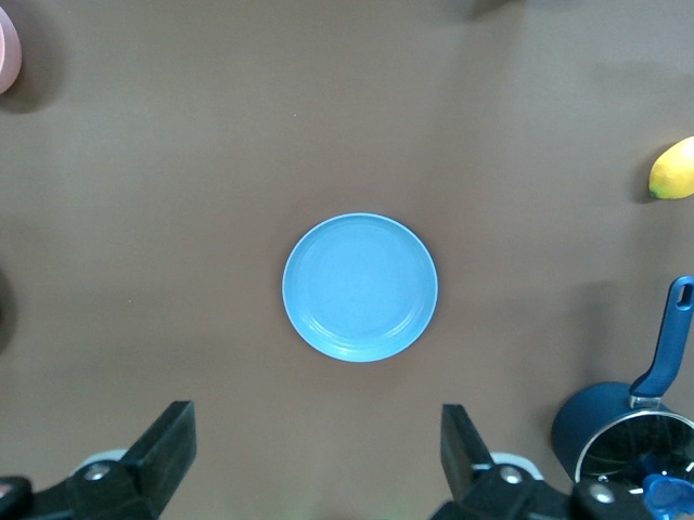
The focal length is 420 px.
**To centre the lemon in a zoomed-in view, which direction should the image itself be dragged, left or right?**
Left

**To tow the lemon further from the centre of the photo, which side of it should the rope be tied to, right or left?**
Right

